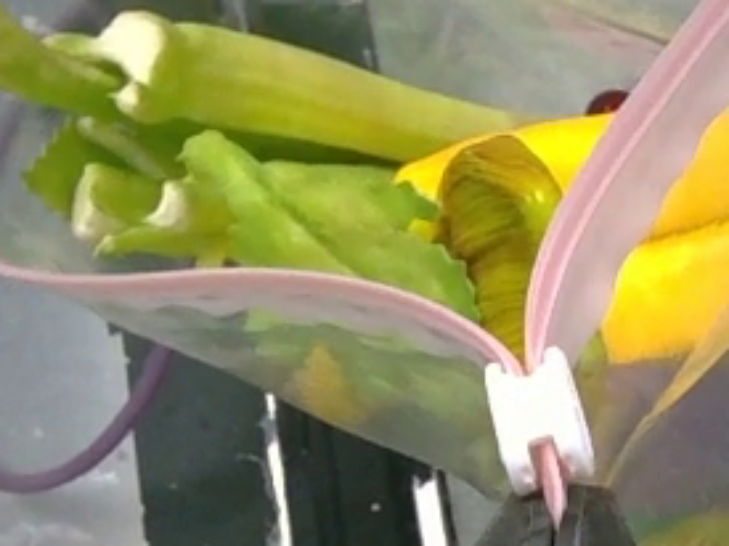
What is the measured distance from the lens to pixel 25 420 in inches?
19.63

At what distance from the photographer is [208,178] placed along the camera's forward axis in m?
0.208

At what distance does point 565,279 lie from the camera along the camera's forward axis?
0.447 feet

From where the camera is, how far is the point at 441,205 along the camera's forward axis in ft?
0.667

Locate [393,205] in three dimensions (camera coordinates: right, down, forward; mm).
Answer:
(6, -11, 203)

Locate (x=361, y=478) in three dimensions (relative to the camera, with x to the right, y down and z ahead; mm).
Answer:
(0, 81, 458)

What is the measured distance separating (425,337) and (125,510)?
351 mm

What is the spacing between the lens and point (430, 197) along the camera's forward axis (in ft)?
0.675

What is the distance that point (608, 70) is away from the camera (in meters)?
0.500

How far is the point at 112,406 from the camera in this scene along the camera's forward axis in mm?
492

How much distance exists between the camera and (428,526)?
0.447 meters

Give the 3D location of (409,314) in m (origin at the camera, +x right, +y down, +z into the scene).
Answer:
(0.006, 0.005, 0.147)

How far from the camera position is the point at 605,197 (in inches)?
5.49

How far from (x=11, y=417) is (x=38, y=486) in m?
0.067
